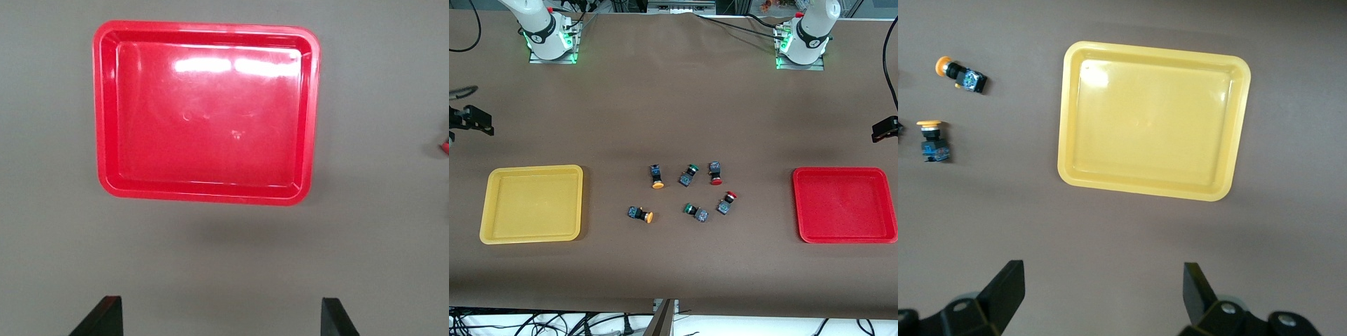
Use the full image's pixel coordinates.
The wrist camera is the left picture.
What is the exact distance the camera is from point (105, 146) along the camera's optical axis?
20.88 inches

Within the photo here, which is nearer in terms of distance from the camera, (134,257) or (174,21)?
(174,21)

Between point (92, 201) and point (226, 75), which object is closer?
point (226, 75)

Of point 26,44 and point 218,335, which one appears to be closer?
point 26,44

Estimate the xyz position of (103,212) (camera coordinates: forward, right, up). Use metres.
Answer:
(0.581, -0.204, -0.075)

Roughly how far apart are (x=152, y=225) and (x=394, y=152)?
413mm

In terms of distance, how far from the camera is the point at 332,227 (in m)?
0.548

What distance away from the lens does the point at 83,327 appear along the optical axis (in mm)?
122

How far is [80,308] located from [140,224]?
20.2cm

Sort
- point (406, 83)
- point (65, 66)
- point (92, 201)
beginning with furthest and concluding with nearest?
point (92, 201) > point (65, 66) > point (406, 83)

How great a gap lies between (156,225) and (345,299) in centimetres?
35.0

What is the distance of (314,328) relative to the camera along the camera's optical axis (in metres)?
0.582

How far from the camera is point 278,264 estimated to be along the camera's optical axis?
1.863 ft

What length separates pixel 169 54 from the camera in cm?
52.5

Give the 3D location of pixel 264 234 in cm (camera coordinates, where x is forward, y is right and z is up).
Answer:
(56.1, 6.8, -11.2)

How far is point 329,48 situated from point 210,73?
184mm

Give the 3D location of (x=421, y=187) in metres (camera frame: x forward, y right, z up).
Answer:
(0.524, 0.318, -0.032)

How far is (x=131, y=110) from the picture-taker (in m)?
0.545

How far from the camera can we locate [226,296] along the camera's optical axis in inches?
23.12

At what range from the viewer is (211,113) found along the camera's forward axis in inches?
21.04

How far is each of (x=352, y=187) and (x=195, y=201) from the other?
10.12 inches

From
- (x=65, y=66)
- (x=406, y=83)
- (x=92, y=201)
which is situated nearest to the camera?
(x=406, y=83)

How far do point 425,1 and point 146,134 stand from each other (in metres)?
0.465
